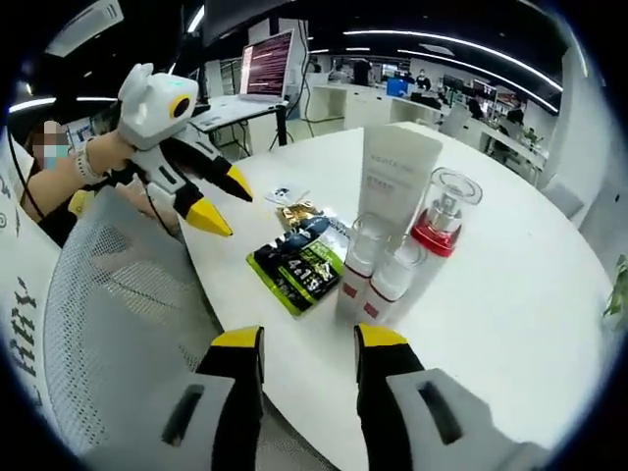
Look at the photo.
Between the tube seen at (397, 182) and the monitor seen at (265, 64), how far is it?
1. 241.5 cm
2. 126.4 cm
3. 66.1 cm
3. 66.1 cm
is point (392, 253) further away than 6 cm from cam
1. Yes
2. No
1. Yes
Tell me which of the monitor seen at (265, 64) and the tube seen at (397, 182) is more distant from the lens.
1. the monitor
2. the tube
1. the monitor
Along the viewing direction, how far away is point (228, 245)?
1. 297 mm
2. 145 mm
1. 297 mm
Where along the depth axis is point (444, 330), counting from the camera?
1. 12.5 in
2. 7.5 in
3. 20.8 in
2. 7.5 in
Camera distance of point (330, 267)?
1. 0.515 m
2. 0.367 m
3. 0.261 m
3. 0.261 m
